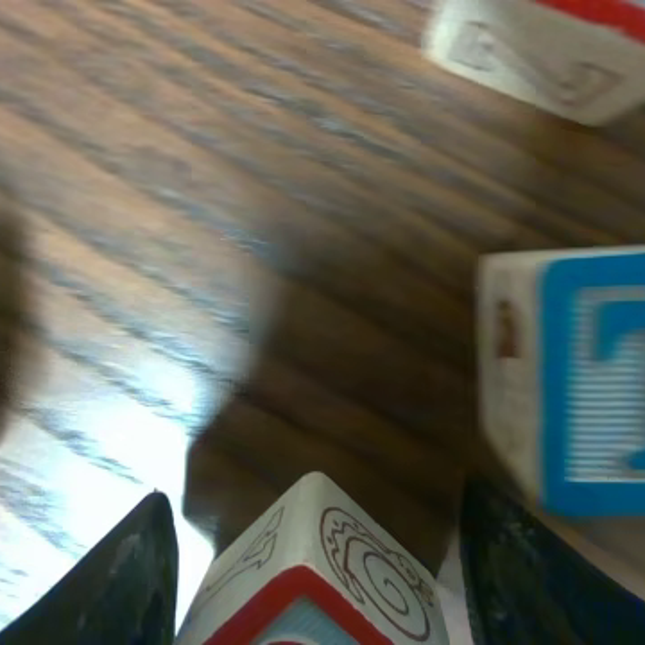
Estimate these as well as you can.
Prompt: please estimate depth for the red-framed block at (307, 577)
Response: 7.0 centimeters.

